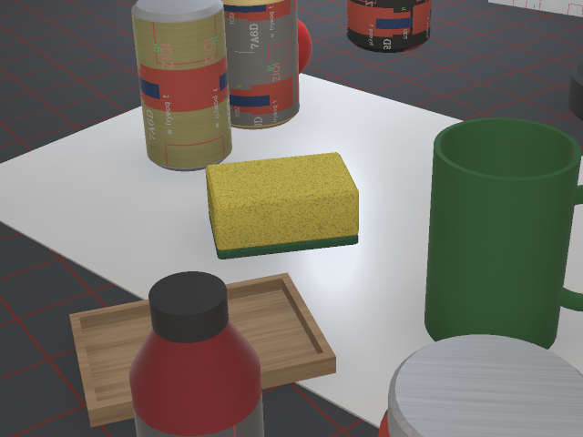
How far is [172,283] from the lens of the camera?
14.70 inches

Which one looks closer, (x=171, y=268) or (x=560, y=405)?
(x=560, y=405)

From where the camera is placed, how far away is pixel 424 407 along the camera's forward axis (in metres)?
0.291

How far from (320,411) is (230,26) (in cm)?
35.9

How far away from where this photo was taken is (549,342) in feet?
1.714

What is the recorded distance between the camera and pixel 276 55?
75.6 centimetres

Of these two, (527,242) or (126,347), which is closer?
(527,242)

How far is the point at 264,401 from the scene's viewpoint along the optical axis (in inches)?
19.49

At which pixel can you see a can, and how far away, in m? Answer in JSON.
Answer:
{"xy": [183, 82], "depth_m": 0.683}

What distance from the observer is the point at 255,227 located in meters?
0.604

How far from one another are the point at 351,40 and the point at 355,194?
38.4 cm

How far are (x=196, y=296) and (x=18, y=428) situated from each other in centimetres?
17.1

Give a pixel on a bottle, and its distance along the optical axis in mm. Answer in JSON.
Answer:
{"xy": [195, 365], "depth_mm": 363}

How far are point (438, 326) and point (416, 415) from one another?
0.241 metres

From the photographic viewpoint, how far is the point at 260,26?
29.10 inches

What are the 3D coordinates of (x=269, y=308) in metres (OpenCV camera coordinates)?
(-0.013, 0.052, 0.559)

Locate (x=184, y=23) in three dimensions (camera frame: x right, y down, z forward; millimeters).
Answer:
(-74, -135, 662)

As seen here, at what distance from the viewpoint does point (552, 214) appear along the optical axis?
47.4cm

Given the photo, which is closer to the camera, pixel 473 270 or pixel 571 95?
pixel 473 270
